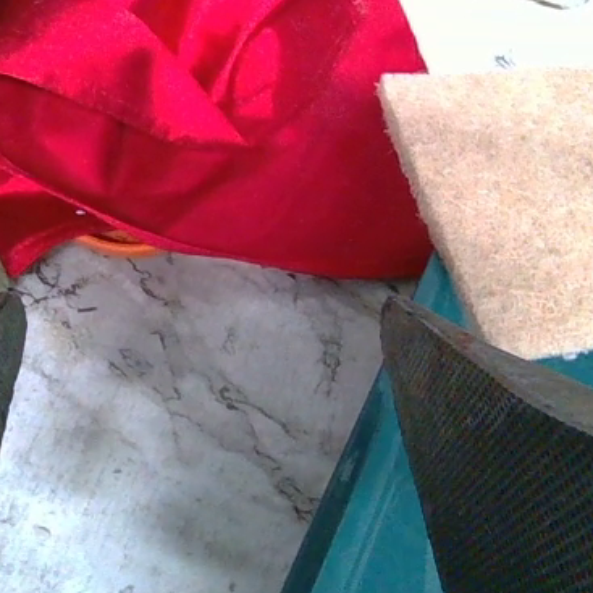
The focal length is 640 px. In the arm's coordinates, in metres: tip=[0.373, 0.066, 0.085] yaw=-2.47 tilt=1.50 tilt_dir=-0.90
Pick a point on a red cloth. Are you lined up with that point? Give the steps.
Red cloth: at (133, 36)
Going straight down, the gripper lands at: (183, 423)
Offset right in the picture ≈ -0.019 m
Offset up in the picture ≈ 0.115 m
Picture right, in the arm's axes = (cos(yaw), sin(yaw)) = (cos(-2.47), sin(-2.47)) = (-0.783, -0.622)
Picture up, in the arm's axes = (-sin(yaw), cos(yaw)) = (0.622, -0.783)
Move = offset right * picture right + offset up * picture up = -0.019 * (-0.783, -0.622) + 0.115 * (0.622, -0.783) = (0.086, -0.078) m
Goal = tip + move = (0.373, 0.066) + (0.086, -0.078) = (0.459, -0.012) m
Distance to move = sqrt(0.086^2 + (-0.078)^2) = 0.116 m
Lined up (within 0.02 m)? 0.116 >= 0.02, so no
